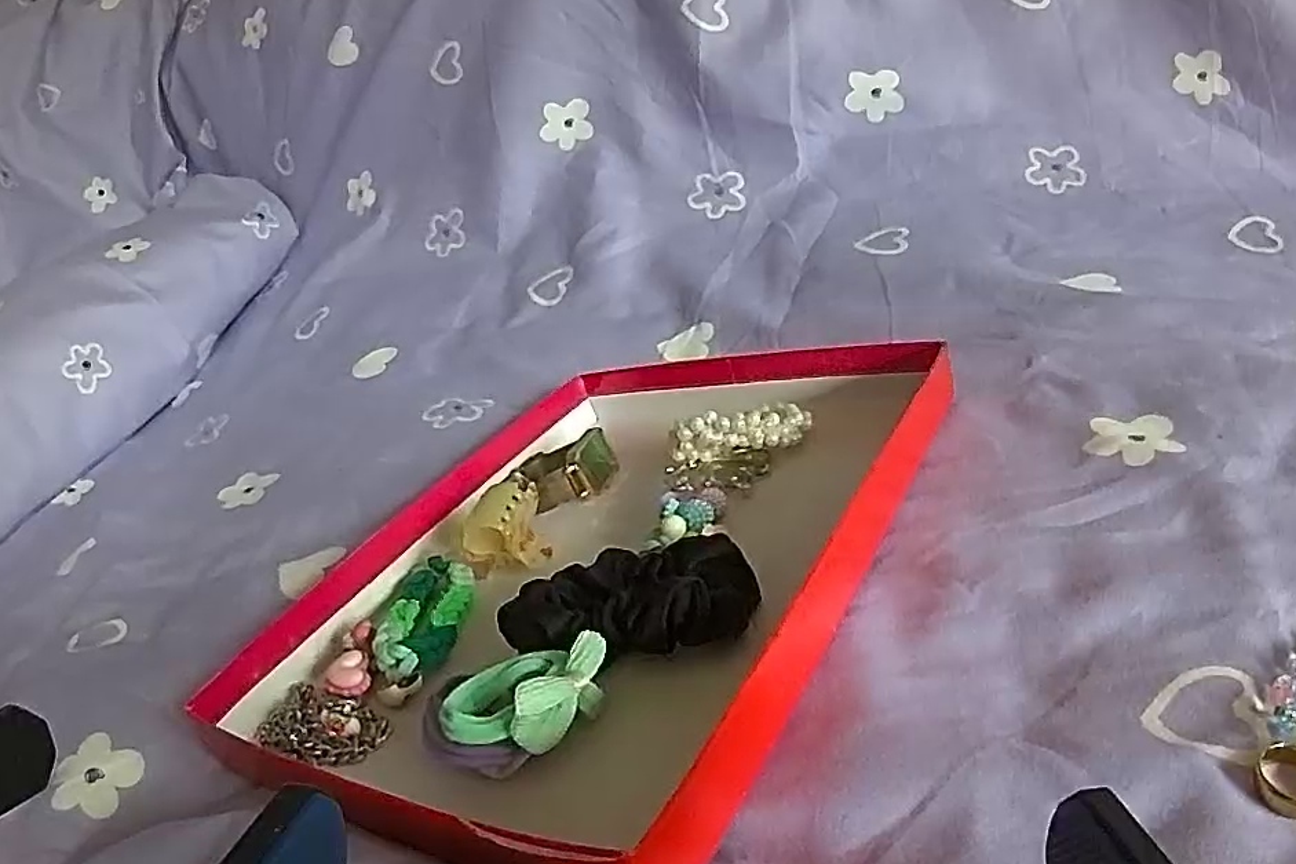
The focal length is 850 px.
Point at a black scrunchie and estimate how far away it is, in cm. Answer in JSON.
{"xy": [690, 591], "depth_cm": 25.5}
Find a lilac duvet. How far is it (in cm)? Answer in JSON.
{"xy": [2, 356], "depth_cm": 51.6}
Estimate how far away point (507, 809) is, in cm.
22.5
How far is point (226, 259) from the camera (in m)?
0.691
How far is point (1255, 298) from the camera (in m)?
0.365
